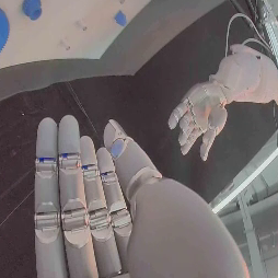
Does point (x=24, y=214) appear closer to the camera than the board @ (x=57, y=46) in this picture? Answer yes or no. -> No.
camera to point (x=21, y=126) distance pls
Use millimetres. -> 613 millimetres.
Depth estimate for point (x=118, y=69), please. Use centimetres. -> 58.9 centimetres.
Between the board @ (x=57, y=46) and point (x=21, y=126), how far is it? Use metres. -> 0.572 metres.
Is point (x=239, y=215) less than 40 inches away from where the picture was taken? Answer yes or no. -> No.
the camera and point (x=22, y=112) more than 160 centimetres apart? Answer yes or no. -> No.
